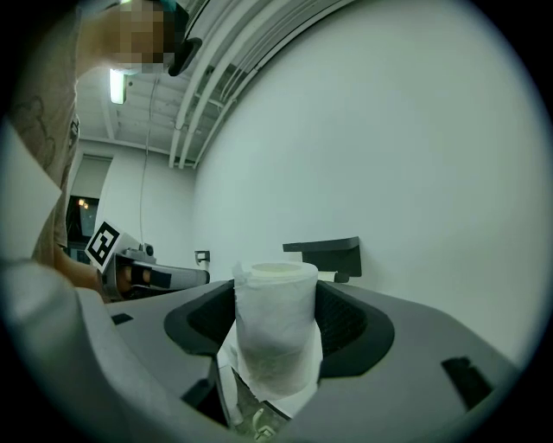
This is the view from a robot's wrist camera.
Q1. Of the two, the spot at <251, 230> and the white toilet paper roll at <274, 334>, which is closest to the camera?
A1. white toilet paper roll at <274, 334>

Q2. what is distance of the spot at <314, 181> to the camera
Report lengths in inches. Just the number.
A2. 15.2

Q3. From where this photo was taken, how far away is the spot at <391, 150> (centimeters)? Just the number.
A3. 23.2

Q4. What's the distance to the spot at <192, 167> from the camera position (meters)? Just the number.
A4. 1.990

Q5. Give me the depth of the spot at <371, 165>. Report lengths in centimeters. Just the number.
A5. 26.9

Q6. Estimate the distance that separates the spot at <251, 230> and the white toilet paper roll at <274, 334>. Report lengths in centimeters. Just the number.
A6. 55.3

